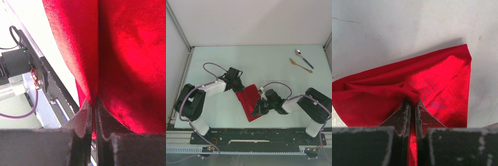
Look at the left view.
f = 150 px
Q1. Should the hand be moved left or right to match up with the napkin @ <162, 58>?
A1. right

